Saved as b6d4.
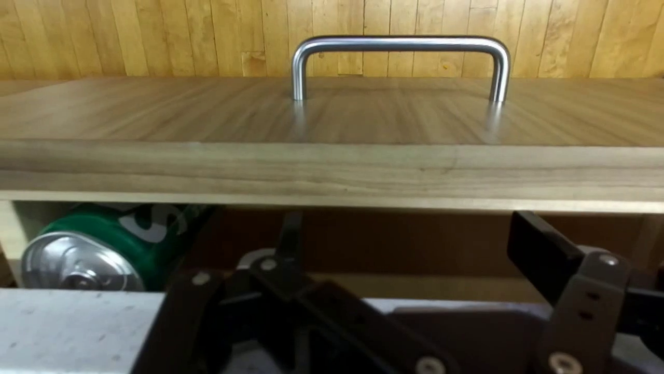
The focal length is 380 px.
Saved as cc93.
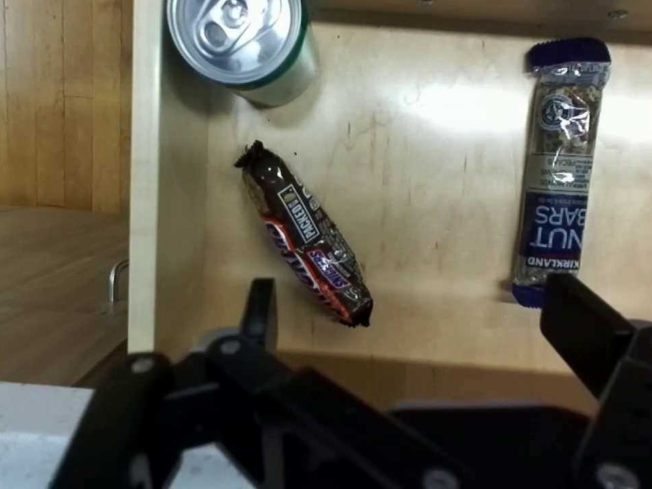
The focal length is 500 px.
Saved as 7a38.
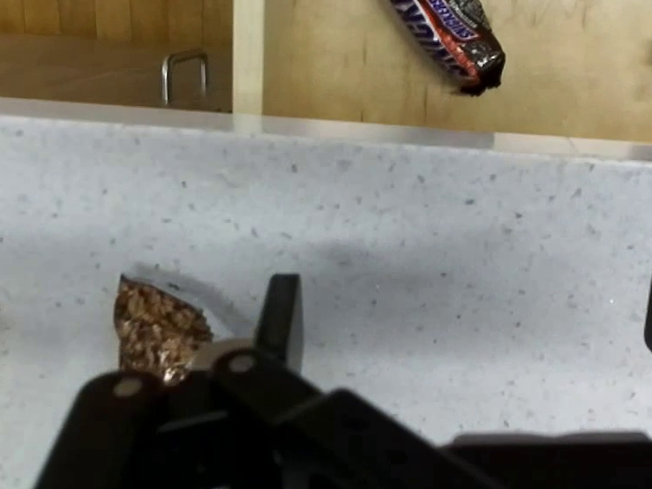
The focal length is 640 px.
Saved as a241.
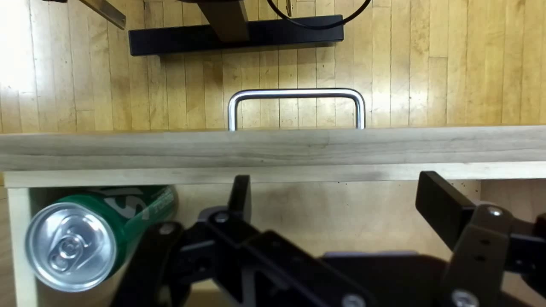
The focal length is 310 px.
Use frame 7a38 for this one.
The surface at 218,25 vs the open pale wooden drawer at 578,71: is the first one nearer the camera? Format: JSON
{"answer": false}
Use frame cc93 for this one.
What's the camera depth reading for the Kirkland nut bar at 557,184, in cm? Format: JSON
{"answer_cm": 29.1}
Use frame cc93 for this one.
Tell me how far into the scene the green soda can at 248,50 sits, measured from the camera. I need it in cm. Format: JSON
{"answer_cm": 19.9}
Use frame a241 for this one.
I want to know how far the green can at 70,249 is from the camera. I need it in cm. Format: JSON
{"answer_cm": 17.1}
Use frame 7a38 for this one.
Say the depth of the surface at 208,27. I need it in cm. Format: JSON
{"answer_cm": 102.4}
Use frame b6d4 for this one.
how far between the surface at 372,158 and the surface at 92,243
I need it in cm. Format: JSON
{"answer_cm": 12.0}
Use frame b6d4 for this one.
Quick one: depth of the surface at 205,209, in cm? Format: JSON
{"answer_cm": 22.3}
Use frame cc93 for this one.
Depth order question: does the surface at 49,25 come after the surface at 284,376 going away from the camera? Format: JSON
{"answer": true}
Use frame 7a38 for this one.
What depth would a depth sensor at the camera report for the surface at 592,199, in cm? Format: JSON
{"answer_cm": 20.5}
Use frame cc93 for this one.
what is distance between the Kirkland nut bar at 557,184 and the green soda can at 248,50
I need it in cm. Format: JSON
{"answer_cm": 19.4}
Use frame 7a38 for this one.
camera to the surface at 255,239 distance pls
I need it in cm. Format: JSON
{"answer_cm": 22.0}
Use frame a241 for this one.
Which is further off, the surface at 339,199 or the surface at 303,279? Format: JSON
{"answer": "surface at 339,199"}
